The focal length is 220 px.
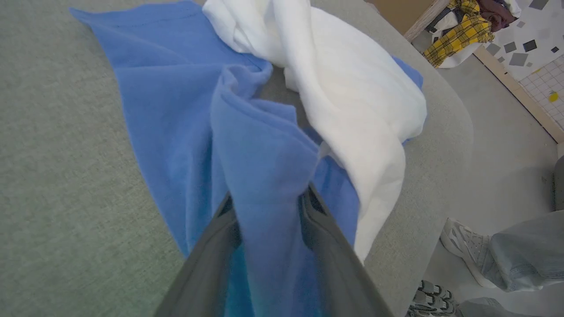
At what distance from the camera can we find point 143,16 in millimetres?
173

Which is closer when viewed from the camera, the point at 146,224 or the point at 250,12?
the point at 146,224

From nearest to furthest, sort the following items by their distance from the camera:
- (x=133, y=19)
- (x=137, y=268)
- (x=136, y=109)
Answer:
(x=137, y=268)
(x=136, y=109)
(x=133, y=19)

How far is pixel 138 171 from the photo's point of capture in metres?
0.123

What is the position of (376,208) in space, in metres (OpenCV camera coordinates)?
(0.065, 0.037, 0.146)

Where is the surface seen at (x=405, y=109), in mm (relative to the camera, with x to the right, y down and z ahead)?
(103, -37, 177)

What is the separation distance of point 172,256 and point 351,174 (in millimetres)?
105

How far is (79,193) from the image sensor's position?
0.356ft

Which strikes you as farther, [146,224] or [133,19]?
[133,19]

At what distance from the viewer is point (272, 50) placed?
0.180 metres

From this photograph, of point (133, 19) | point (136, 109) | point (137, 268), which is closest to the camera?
point (137, 268)

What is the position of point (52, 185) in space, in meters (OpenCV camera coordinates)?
(-0.115, 0.016, 0.106)

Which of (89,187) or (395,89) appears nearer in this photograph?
(89,187)

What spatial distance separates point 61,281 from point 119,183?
49 millimetres

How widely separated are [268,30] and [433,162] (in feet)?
0.702

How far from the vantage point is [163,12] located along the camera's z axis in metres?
0.181

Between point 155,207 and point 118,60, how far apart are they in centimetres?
10.9

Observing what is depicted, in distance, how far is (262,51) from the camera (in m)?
0.182

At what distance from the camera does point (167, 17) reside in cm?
18.0

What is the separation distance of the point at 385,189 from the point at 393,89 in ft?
0.291

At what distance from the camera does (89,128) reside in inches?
4.83

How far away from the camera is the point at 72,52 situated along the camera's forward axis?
14.1 cm
